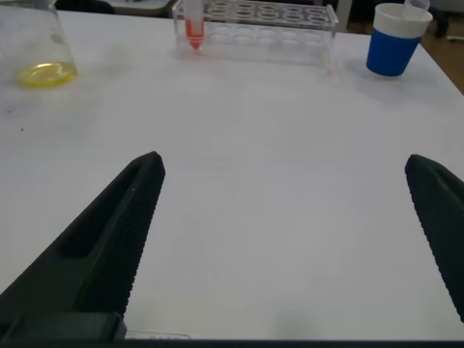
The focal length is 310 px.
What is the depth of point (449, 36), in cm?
274.1
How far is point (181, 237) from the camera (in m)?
0.26
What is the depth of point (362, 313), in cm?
22.5
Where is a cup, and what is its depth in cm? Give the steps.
Location: (397, 30)
Edges: (371, 36), (418, 44)
Size in the image = √((418 − 371)² + (44 − 36)²) = 48 px
Physical size ≈ 6.6 cm
Depth = focal length × physical size ÷ size in the image = 310 × 6.6 ÷ 48 = 42.6 cm
